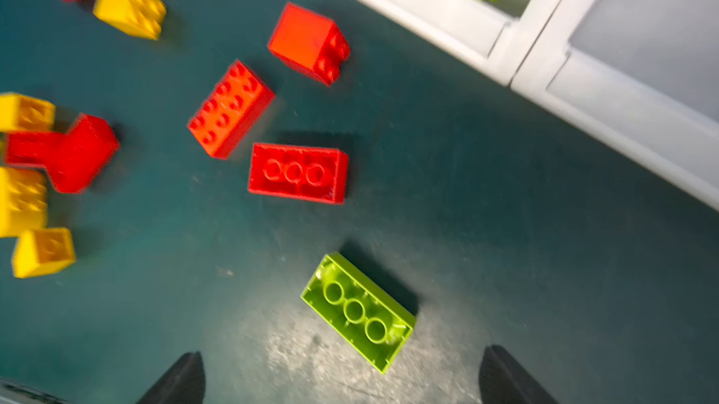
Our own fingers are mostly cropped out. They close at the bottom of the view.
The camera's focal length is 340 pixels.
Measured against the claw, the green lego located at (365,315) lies right.
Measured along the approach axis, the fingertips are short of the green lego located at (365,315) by 3 in.
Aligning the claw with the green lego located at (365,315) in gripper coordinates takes 1 in to the right and 3 in down.
